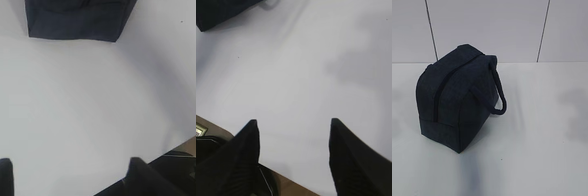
To reach the lunch bag seen at [79, 6], the hand has to go right.
Looking through the camera, the lunch bag seen at [79, 6] is about 30.0 centimetres away.
From the wrist cam's viewpoint, getting the tool on the lunch bag seen at [79, 6] means going up.
